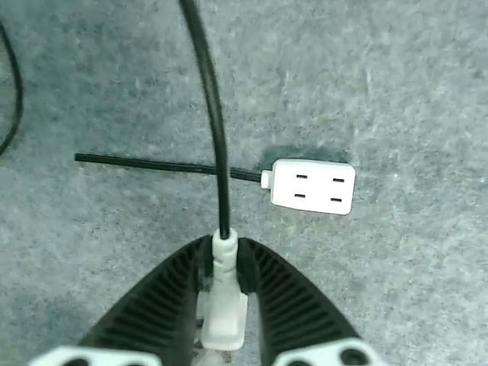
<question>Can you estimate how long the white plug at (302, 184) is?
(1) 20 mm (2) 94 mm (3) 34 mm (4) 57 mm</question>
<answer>(4) 57 mm</answer>
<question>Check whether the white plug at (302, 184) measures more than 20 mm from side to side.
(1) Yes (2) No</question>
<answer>(1) Yes</answer>
